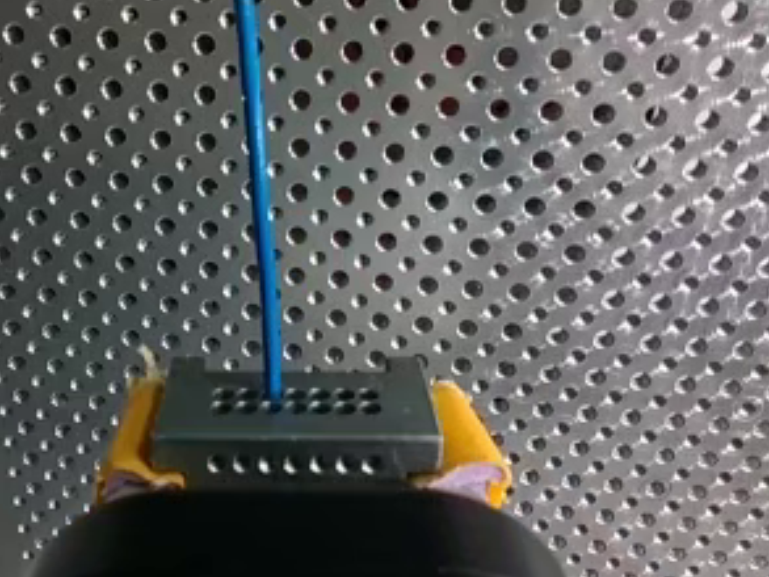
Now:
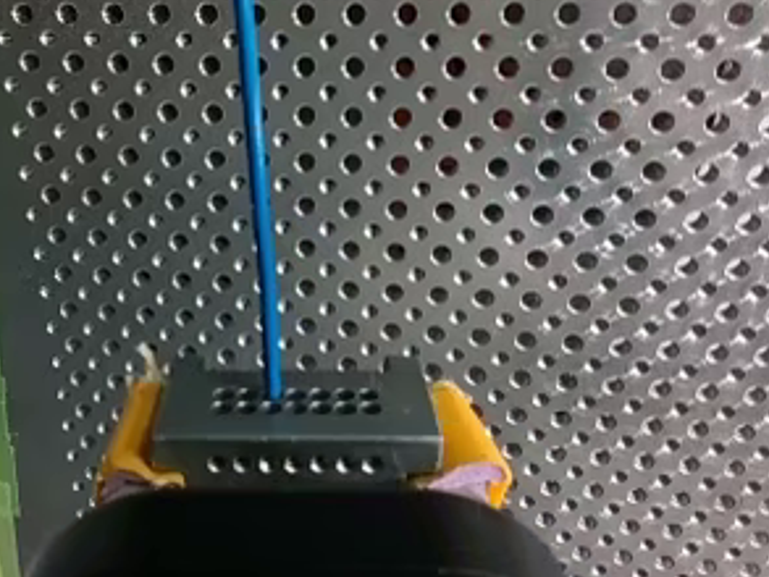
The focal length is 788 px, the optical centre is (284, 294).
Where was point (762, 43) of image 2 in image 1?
[699, 39]
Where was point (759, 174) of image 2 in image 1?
[694, 168]
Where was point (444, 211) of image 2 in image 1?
[390, 197]
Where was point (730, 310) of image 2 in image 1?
[664, 301]
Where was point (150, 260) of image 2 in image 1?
[93, 242]
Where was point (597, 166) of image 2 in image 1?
[539, 156]
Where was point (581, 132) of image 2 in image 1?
[524, 122]
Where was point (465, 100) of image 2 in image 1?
[413, 87]
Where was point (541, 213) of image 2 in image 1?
[485, 202]
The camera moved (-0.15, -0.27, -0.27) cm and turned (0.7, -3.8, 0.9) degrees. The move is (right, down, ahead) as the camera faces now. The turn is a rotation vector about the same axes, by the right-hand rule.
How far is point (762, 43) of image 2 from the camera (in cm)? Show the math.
In image 1: (699, 39)
Lens distortion: small
Without the rotation = (699, 39) rotated by (-0.7, 3.8, -0.9) degrees = (762, 33)
Shift in y = 33 − 43 = -10 px
Pixels from centre = 33 − 294 = -261 px
Depth = (focal length × move down − pixels from centre × move ahead) ÷ shift = (788 × (-0.27) − (-261) × (-0.27)) ÷ (-10) = (-212.76 − 70.47) ÷ (-10) = -283.23 ÷ (-10) = 28.3 cm
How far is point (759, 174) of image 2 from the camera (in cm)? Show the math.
In image 1: (694, 168)
Lens distortion: small
Without the rotation = (694, 168) rotated by (-0.7, 3.8, -0.9) degrees = (760, 166)
Shift in y = 166 − 174 = -8 px, too small to triangulate
Depth ≈ 31.2 cm
